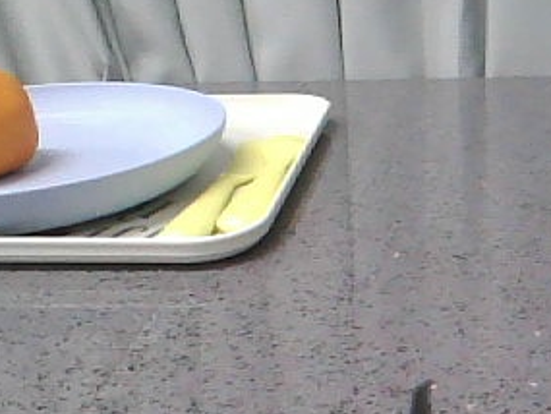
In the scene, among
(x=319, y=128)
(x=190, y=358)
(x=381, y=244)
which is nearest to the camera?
(x=190, y=358)

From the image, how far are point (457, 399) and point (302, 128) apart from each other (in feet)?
1.114

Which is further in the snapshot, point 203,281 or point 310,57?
point 310,57

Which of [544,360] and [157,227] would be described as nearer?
[544,360]

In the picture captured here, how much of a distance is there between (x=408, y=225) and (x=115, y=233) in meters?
0.143

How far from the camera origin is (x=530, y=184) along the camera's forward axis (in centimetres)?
50.1

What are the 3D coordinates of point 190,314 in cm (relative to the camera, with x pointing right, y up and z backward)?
(-3.4, -4.3, -38.6)

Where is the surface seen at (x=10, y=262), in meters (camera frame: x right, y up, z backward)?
(-0.119, -0.025, -0.450)

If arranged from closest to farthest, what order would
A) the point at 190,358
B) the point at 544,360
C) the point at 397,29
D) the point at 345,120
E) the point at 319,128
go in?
the point at 544,360
the point at 190,358
the point at 319,128
the point at 345,120
the point at 397,29

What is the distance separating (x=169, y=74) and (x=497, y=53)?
0.874 ft

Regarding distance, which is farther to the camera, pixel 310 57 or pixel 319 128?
pixel 310 57

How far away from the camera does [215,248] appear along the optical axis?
424 mm

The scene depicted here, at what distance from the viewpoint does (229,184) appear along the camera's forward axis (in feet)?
1.711

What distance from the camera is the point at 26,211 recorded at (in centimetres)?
44.7

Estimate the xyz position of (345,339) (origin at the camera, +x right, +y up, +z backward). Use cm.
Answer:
(2.6, -4.9, -35.2)

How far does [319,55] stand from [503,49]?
0.147 m

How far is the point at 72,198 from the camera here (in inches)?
17.79

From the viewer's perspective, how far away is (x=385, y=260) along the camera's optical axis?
0.420 m

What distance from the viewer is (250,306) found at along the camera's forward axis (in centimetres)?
38.6

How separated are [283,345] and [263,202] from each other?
140 mm

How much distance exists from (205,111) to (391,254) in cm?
20.3

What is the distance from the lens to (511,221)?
17.81 inches

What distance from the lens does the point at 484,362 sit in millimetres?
328
